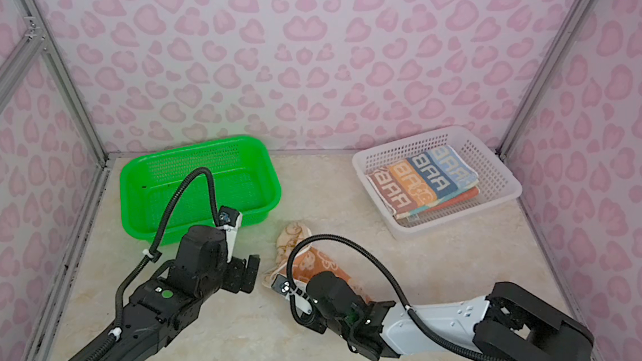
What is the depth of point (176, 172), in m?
1.142
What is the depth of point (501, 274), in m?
0.982
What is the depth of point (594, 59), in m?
0.918
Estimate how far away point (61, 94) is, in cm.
106.3
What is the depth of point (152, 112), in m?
1.156
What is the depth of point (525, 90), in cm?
111.0
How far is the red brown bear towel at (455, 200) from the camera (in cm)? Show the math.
True size ~ 14.8 cm
Endpoints: (430, 212), (480, 188)
Size in pixels = sqrt((480 - 430)**2 + (212 - 188)**2) = 55 px
Focal length ~ 420 px
Distance = focal length * true size / size in pixels = 420 * 14.8 / 55 = 113.0 cm
